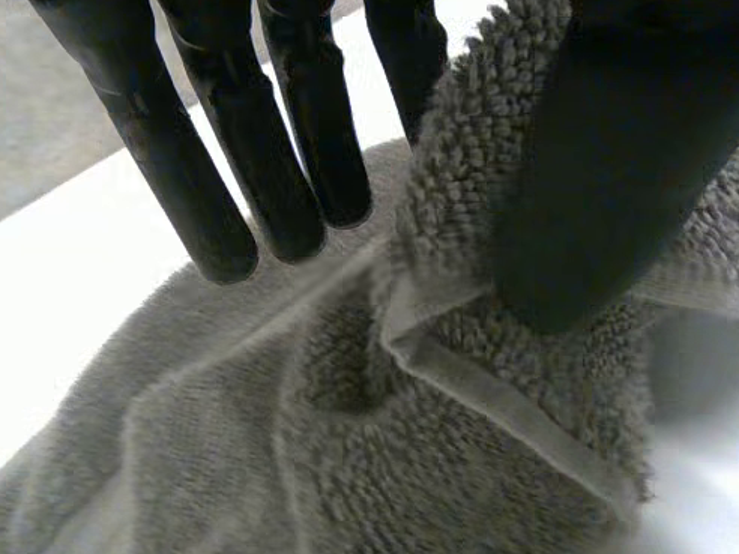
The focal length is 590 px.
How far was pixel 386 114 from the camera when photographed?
45.7cm

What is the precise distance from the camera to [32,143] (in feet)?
1.918

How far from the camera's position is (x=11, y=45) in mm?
551

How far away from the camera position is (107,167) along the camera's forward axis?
0.585m

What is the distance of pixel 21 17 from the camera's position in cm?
54.7
